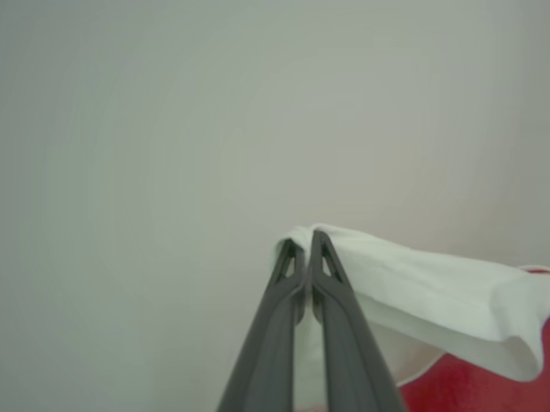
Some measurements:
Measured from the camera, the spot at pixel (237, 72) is 0.263 meters away.
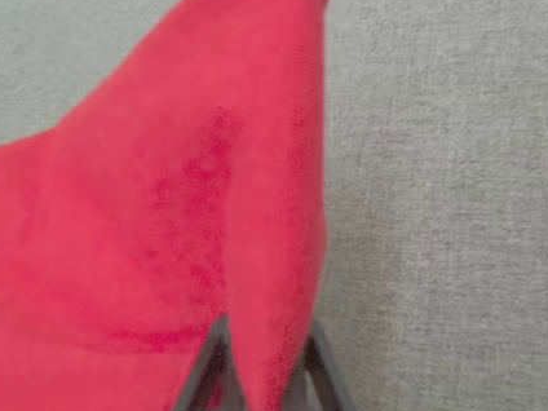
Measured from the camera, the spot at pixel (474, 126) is 0.183 meters away.
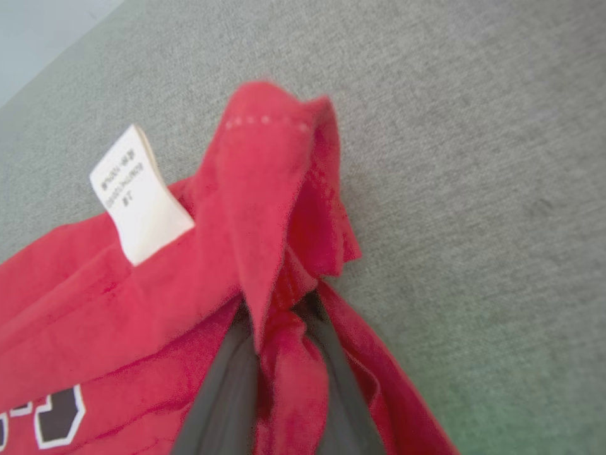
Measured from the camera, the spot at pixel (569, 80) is 0.090 meters away.
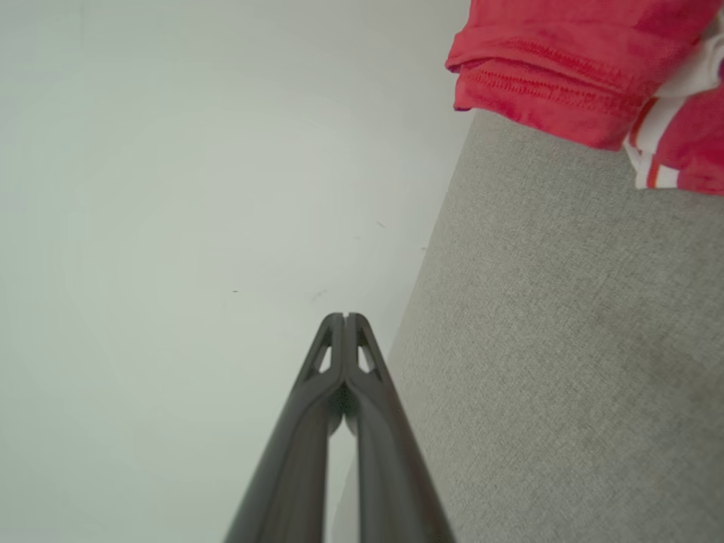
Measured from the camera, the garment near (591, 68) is 0.114 meters away.
